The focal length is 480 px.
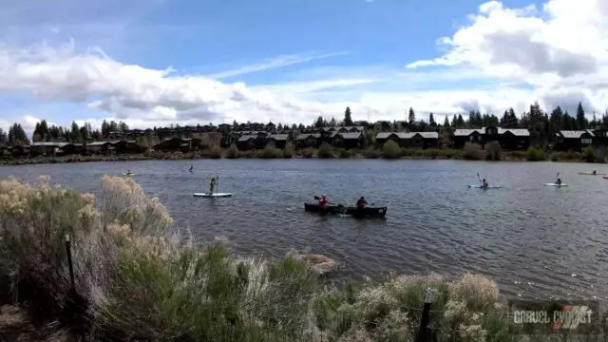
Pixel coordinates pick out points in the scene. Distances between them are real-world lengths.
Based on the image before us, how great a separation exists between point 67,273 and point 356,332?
6431 millimetres

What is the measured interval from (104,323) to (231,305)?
7.84 ft

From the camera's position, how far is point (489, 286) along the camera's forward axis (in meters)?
8.43

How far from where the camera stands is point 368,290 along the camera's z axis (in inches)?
368

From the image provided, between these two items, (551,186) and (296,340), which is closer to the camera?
(296,340)

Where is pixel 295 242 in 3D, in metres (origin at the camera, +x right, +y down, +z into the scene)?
(-0.45, 3.99, 26.91)

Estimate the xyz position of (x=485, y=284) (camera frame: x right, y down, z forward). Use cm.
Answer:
(317, 198, 843)

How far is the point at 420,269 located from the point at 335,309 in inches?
525

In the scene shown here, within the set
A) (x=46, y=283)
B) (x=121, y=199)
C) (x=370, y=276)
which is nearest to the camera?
(x=46, y=283)

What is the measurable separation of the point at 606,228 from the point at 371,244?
54.2 ft

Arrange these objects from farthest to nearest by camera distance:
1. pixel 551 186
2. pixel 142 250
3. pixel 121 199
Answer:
pixel 551 186
pixel 121 199
pixel 142 250

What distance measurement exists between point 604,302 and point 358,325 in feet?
42.9

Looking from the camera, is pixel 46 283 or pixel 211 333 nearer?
pixel 211 333

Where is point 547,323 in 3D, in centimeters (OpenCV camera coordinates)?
(444, 278, 881)

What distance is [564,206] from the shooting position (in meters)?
41.3

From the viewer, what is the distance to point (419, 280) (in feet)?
30.8

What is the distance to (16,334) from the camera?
9.27m

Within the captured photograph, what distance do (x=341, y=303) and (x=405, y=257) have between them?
1505cm

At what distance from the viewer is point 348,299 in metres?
9.60

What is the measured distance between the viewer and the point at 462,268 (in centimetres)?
2144

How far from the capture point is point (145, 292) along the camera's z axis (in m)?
7.40

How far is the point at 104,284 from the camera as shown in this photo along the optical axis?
8969 mm

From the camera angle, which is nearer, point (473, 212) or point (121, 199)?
point (121, 199)
